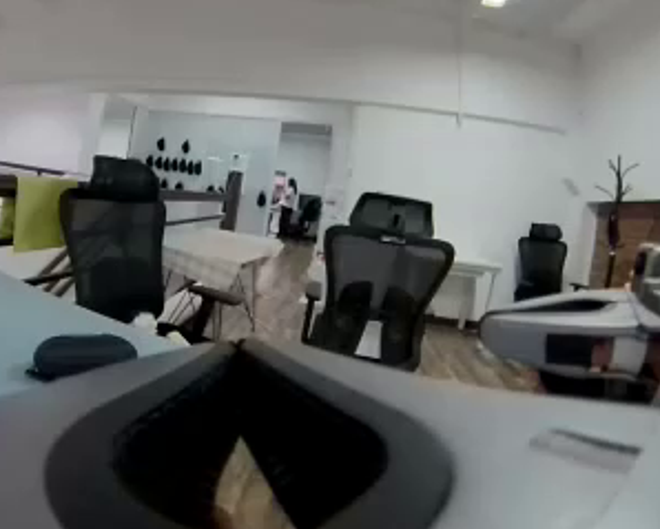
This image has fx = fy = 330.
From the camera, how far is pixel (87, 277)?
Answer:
99.0 cm.
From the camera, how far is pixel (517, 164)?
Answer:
346.1 cm.
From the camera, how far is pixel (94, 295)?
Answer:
102.0 cm.
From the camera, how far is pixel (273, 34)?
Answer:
304.5 cm.
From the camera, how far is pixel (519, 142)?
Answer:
342.5 cm.
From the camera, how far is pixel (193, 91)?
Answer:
312.0 cm.
